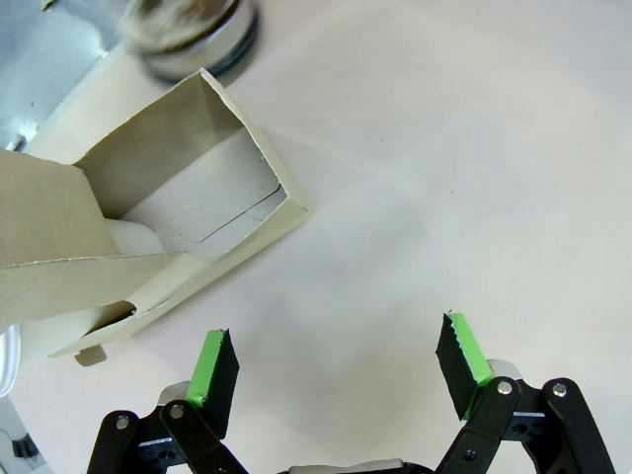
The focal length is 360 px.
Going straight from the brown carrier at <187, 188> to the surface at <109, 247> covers 0.11 meters.
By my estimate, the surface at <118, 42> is 0.28 meters from the camera.
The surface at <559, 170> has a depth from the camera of 0.22 meters.
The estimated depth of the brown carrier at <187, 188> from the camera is 0.26 meters.
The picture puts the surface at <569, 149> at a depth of 0.22 meters.
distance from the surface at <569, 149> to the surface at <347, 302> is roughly 0.21 meters
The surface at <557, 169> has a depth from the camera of 0.22 meters.
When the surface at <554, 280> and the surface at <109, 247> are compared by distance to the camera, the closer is the surface at <109, 247>.
